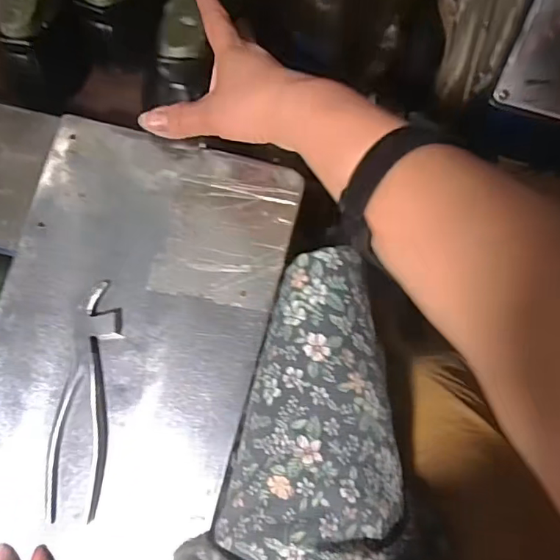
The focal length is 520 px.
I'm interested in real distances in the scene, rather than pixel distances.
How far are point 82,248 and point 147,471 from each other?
19.8 centimetres

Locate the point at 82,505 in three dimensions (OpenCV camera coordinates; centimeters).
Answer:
(-16.2, 18.6, 39.9)

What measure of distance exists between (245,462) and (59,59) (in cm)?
42.4

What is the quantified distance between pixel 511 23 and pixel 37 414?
636mm

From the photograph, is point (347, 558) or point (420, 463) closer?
point (347, 558)

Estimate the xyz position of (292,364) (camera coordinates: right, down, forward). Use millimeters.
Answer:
(9, 66, 389)

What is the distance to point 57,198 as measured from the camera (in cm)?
46.0

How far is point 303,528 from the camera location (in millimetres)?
345

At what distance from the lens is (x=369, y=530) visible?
0.371m

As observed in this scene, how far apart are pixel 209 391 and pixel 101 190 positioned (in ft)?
0.658

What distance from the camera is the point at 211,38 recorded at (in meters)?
0.416

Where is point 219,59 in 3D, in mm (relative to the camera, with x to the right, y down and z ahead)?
(-45, -158, 402)

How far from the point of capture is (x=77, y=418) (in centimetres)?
41.4

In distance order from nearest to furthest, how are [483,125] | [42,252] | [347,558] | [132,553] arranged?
[347,558]
[132,553]
[42,252]
[483,125]

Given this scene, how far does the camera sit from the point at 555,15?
58.7 centimetres

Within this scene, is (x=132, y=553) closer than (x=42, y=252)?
Yes

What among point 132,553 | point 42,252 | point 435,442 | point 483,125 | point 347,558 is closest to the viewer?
point 347,558

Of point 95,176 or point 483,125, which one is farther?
point 483,125

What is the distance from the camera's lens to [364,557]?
0.353 meters

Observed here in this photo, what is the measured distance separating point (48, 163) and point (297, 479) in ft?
1.131

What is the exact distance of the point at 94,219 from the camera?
458 mm

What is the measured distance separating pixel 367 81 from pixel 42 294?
2.265 ft

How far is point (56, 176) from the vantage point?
465 mm
